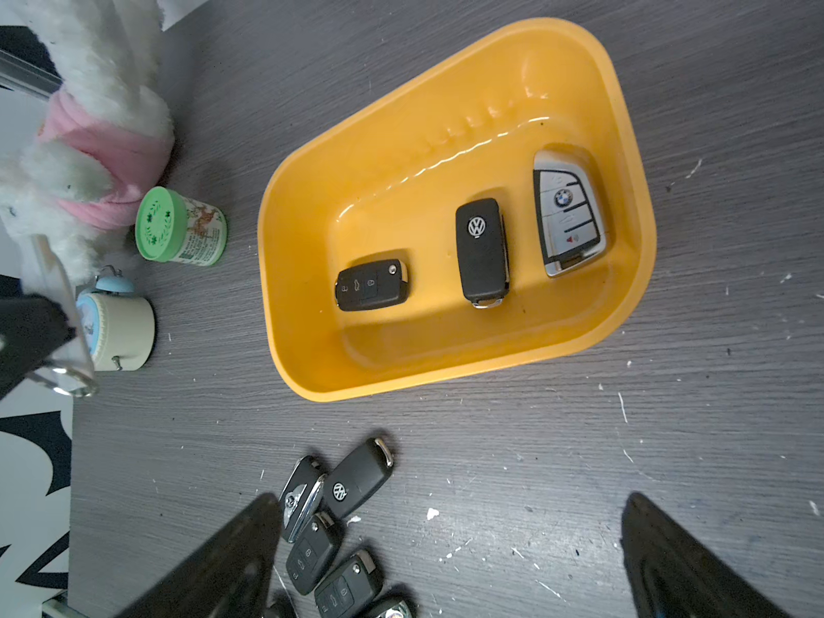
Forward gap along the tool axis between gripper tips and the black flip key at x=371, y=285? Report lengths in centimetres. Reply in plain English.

18.2 cm from the fingertips.

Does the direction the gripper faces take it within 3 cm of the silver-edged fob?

nope

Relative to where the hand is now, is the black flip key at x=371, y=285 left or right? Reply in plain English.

Left, as far as I can tell.

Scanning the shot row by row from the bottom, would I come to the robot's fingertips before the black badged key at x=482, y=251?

Yep.

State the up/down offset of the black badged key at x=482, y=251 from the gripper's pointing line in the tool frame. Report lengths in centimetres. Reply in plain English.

Move 1.8 cm up.

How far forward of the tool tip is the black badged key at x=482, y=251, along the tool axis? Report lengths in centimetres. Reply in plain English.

Close to 16.0 cm.

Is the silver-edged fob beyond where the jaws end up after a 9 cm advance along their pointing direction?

yep

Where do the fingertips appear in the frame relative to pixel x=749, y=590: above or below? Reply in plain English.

In the frame, the fingertips are above pixel x=749, y=590.

